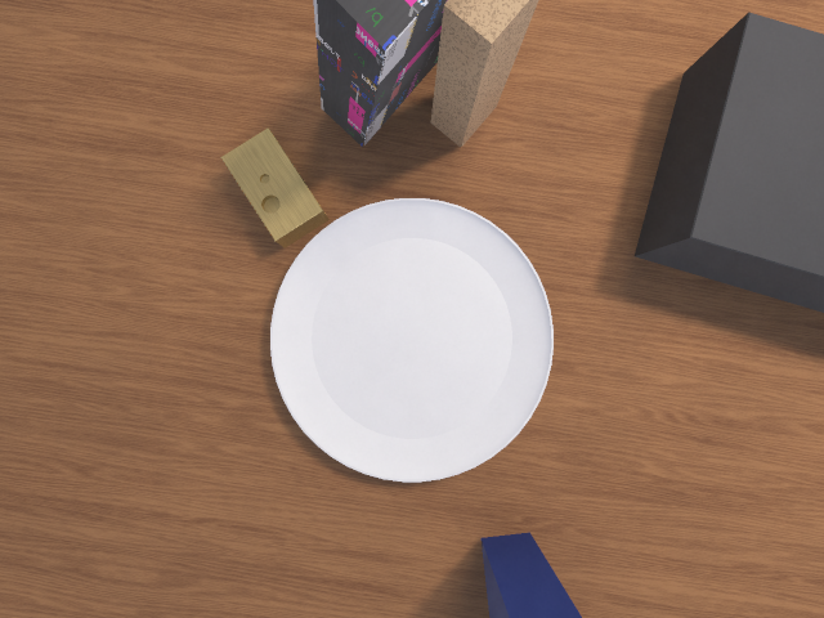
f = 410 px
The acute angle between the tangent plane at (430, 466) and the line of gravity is 64 degrees.
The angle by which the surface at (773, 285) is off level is 90 degrees.
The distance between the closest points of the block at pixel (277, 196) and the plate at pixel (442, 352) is 1 cm.
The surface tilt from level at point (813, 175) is 0 degrees.
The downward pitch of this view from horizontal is 87 degrees.
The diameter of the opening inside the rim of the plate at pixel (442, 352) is 23 cm.
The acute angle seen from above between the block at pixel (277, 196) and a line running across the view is 57 degrees.
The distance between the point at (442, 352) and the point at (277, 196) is 18 cm.
